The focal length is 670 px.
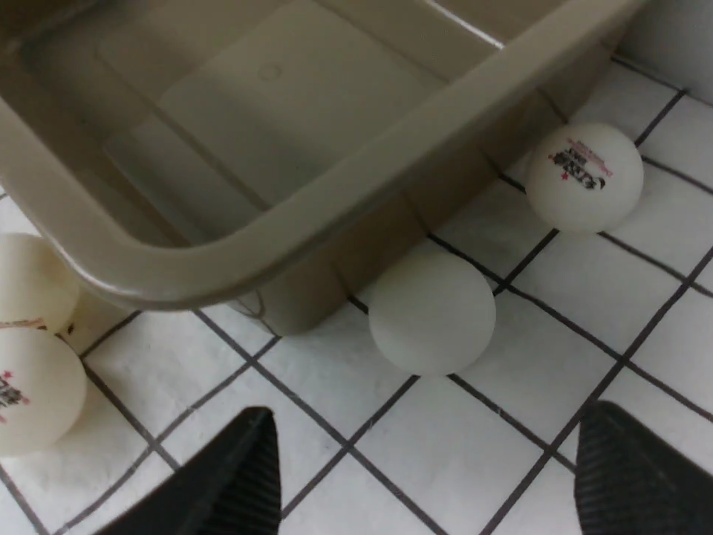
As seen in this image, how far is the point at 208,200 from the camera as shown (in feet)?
0.907

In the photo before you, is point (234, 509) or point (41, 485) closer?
point (234, 509)

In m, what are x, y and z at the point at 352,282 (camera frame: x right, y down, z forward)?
(-0.001, 0.005, 0.229)

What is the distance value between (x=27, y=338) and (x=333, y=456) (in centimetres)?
10.1

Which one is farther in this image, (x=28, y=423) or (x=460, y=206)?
(x=460, y=206)

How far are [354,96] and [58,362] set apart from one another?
162mm

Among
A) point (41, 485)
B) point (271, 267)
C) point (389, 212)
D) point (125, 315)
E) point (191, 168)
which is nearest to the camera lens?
point (271, 267)

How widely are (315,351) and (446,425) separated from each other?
0.172ft

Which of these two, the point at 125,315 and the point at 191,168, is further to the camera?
the point at 191,168

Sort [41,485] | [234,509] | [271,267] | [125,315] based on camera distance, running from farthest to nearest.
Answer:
[125,315], [41,485], [271,267], [234,509]

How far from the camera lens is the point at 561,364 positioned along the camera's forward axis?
218mm

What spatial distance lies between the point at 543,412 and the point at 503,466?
22 millimetres

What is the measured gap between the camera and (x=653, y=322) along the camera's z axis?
0.222 metres

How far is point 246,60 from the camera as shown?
1.055 ft

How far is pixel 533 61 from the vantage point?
0.172 m

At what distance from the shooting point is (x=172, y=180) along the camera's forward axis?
0.933ft

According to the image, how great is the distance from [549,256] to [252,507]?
0.555ft

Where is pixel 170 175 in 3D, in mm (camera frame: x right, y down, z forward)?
(-77, -38, 286)

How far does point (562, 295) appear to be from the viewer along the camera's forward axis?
0.232 meters

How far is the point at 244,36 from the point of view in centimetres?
33.1

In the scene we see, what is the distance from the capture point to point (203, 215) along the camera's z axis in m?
0.272

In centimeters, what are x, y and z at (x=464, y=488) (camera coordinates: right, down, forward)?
(3.3, 6.7, 20.1)

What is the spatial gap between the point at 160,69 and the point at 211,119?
0.045m
